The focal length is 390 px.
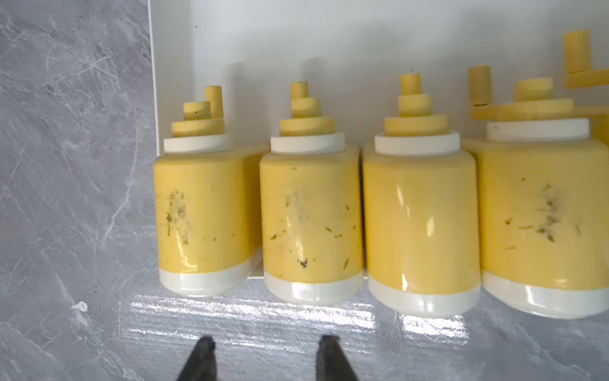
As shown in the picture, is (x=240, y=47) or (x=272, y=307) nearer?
(x=240, y=47)

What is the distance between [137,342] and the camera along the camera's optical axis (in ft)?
0.962

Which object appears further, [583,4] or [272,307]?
[272,307]

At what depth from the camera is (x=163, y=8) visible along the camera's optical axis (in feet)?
0.731

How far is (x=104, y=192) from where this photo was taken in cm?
28.1

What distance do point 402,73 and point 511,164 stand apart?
96mm

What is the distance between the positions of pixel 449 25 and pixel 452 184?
112 mm

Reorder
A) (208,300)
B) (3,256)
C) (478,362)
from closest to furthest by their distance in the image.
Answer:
1. (478,362)
2. (208,300)
3. (3,256)

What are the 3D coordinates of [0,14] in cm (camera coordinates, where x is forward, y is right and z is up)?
(27.3, -24.2, 13.0)

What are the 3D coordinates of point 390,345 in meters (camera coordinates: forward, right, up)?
(0.264, 0.052, -0.087)

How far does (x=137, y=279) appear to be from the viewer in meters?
0.286

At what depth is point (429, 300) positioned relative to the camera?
0.168 m

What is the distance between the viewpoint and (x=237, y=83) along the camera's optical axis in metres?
0.251

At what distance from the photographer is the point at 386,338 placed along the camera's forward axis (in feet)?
0.866

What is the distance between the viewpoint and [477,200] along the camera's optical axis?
172mm

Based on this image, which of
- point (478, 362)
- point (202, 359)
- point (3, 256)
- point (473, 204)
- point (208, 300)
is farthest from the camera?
point (3, 256)

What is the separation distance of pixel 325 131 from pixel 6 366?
330 millimetres

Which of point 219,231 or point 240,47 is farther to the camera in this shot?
point 240,47

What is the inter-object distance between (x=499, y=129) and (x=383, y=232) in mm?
62

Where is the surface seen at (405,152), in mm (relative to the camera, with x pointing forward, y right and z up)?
(166, 41, 16)

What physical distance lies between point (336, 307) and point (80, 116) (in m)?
0.223

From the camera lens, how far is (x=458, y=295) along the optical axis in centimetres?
16.9

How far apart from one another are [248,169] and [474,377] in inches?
7.17
